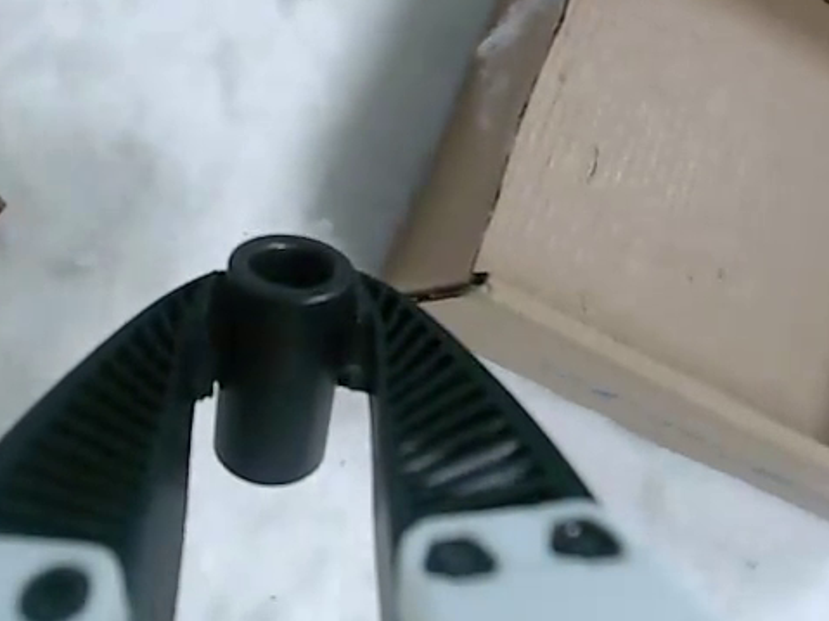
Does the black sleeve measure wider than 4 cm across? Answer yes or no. No
